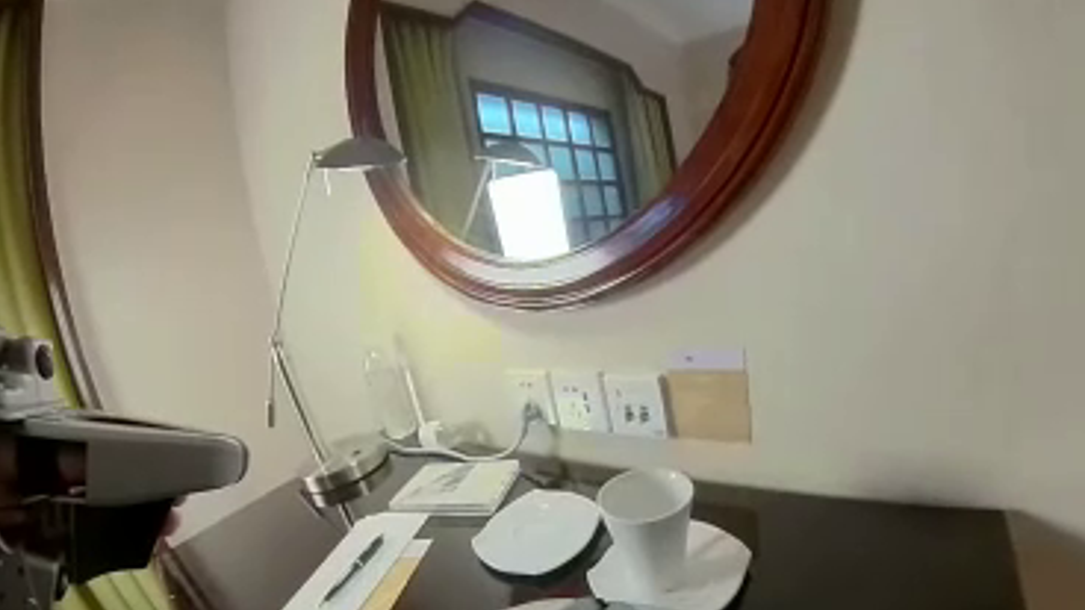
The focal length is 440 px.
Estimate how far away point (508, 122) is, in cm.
53.2
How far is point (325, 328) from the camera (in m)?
1.056
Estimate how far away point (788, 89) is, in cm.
34.5
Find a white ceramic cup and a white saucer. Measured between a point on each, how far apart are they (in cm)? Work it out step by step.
White ceramic cup: pixel (644, 505), depth ≈ 40.7 cm
White saucer: pixel (541, 531), depth ≈ 50.7 cm
Gap across the image ≈ 12.9 cm
Depth gap = 50.7 - 40.7 = 10.0 cm
Straight-line distance = sqrt(gap across the image^2 + depth gap^2) = sqrt(12.9^2 + 10.0^2) = 16.3 cm
